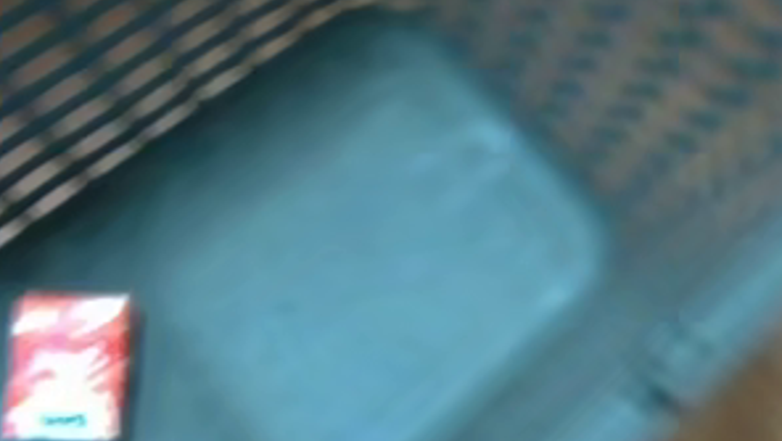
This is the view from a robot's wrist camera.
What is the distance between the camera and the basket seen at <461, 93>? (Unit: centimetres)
52.7 cm.
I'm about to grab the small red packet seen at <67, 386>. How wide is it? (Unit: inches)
2.2 in.
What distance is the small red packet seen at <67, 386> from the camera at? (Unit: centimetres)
42.6 cm.
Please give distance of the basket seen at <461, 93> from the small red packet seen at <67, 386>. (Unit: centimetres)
27.5 cm.
